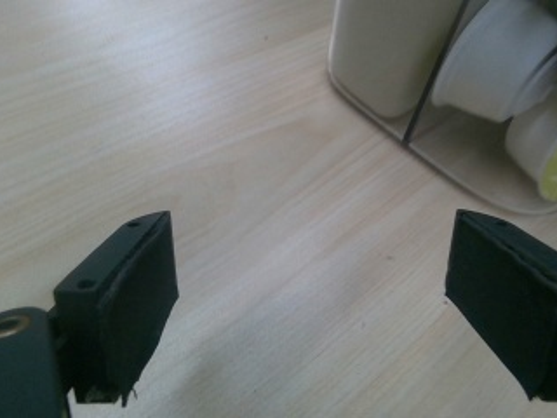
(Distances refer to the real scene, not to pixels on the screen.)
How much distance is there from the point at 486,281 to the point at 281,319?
0.260ft

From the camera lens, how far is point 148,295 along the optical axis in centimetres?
8.2

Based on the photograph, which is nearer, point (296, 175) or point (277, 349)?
point (277, 349)

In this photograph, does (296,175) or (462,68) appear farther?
(296,175)

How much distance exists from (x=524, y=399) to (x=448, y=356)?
0.090 feet

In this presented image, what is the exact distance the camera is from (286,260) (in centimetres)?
15.7

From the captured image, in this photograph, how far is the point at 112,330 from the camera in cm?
6.7

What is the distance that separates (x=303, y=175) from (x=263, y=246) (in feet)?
0.14

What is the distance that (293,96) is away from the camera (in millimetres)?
215

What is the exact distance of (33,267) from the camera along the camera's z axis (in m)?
0.15

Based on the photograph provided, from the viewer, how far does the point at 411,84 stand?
0.18 meters

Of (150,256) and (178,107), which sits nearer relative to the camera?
(150,256)

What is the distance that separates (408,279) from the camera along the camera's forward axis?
155mm

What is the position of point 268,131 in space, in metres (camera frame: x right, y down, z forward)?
(-0.005, -0.041, 0.198)

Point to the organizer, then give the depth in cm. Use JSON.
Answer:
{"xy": [392, 67], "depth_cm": 17.8}

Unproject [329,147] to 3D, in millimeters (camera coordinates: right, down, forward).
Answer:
(26, -32, 194)

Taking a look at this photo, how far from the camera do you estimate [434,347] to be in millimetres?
139

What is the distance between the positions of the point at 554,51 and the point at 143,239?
0.502ft
